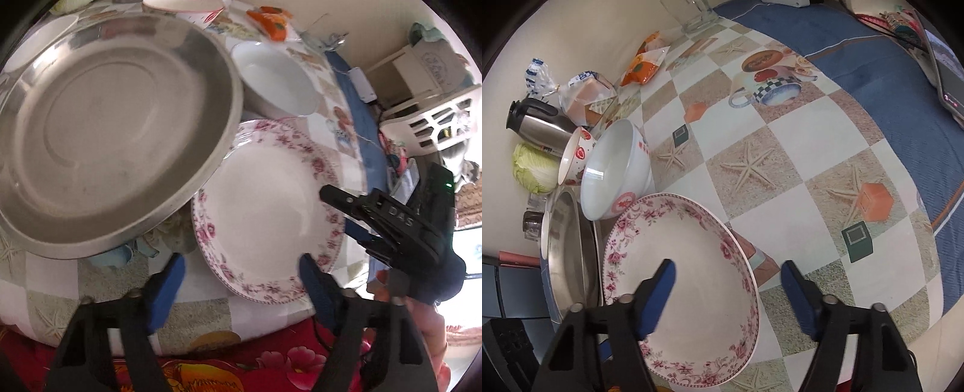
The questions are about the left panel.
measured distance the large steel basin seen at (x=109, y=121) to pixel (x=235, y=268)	16.5 cm
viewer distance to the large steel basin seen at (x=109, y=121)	10.8 cm
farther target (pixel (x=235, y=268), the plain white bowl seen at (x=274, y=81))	the plain white bowl seen at (x=274, y=81)
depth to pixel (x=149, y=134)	12.4 cm
